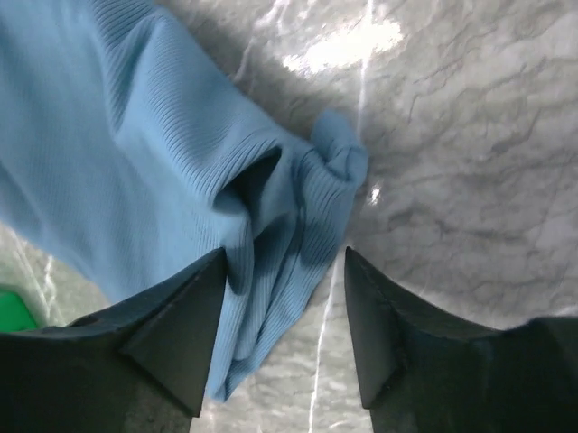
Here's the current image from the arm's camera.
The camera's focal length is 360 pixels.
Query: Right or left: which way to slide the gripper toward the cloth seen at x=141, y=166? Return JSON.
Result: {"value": "left"}
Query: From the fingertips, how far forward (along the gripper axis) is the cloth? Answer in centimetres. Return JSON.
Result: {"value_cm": 3.0}
